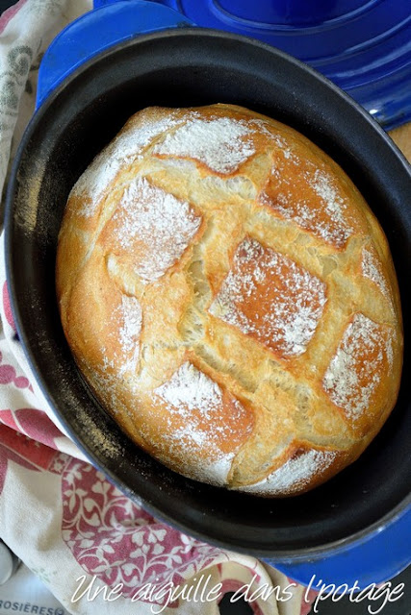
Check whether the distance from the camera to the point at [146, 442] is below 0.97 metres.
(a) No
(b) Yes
b
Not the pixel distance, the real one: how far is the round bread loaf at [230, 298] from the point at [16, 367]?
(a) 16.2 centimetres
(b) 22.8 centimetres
b
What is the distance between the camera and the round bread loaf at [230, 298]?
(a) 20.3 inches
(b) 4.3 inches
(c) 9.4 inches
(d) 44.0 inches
a
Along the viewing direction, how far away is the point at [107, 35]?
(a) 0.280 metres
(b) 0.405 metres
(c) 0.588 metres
c
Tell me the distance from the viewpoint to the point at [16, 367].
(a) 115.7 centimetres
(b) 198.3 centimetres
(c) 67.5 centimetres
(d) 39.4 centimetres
c
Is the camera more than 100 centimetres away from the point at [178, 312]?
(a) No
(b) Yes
a
